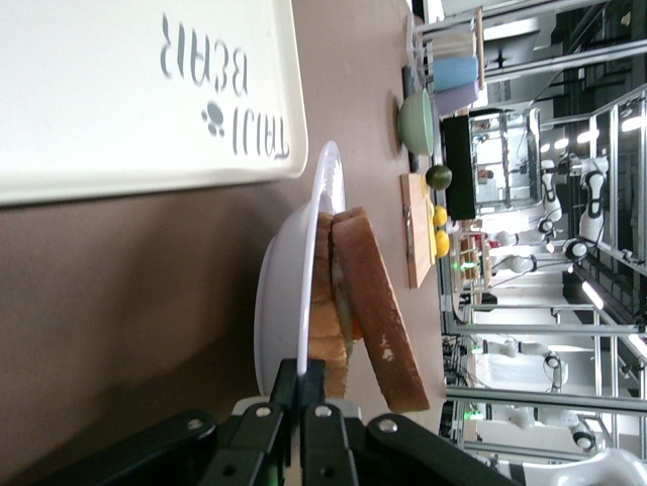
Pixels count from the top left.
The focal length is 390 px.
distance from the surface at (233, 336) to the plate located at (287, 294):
8 cm
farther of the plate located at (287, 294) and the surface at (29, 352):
the plate located at (287, 294)
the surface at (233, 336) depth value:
23 cm
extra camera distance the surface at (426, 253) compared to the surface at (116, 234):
78 cm
